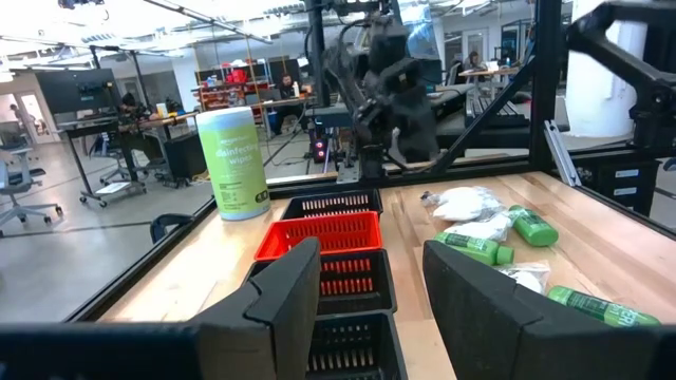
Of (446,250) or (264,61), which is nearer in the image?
(446,250)

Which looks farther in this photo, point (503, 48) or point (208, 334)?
point (503, 48)

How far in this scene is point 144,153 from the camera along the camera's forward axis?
4.361 metres

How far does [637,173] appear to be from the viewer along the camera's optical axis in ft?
2.703

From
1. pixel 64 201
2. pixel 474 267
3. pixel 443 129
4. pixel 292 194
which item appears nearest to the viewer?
pixel 474 267

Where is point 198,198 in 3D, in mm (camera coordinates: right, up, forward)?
(-1475, -62, 3529)

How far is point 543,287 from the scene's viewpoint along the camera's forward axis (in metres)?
0.387

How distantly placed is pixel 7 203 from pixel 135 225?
1.992m

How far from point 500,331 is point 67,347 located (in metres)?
0.067

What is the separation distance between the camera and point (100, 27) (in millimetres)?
4349

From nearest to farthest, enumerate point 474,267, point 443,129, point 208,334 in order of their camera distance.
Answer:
1. point 208,334
2. point 474,267
3. point 443,129

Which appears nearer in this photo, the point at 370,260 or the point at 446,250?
the point at 446,250

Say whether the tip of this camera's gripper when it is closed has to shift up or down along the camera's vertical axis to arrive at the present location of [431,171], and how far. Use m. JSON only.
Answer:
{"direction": "up", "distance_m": 0.073}

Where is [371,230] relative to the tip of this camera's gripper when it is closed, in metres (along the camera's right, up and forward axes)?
(0.038, -0.040, 0.426)

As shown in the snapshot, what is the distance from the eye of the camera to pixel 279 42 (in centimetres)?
479.4

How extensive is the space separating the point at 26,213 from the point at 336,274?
14.793ft

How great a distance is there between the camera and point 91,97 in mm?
3770

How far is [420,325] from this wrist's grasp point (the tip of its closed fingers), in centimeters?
30.7

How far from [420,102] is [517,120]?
0.428 meters

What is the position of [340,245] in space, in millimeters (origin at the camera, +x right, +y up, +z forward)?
(0, -84, 547)

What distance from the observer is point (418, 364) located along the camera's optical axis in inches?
12.87

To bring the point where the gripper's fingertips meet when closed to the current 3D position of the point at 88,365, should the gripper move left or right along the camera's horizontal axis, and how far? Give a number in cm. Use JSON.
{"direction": "left", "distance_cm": 3.7}

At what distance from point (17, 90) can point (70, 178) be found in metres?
1.161

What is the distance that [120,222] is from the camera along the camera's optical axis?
319.0cm

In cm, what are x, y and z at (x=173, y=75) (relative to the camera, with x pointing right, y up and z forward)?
(-233.0, 164.2, 474.0)

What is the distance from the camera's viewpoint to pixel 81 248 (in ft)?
9.048

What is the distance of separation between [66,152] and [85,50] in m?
1.373
